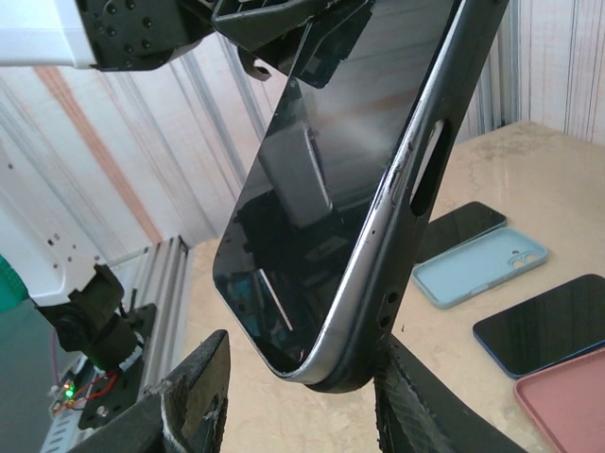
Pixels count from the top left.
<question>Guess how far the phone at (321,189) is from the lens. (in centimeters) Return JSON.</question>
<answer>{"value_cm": 8.7}</answer>
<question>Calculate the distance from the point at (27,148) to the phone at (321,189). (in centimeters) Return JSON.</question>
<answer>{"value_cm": 78.2}</answer>
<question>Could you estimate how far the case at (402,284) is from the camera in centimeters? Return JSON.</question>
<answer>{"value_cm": 7.2}</answer>
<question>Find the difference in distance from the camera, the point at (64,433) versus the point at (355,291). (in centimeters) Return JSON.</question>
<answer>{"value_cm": 39.0}</answer>
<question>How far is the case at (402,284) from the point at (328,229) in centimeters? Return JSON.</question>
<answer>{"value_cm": 1.9}</answer>
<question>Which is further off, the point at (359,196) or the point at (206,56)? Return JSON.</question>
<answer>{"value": "point at (206,56)"}</answer>
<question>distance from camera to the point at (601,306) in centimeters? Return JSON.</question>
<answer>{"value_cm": 36.1}</answer>
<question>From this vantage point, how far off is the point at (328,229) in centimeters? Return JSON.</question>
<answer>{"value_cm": 8.0}</answer>
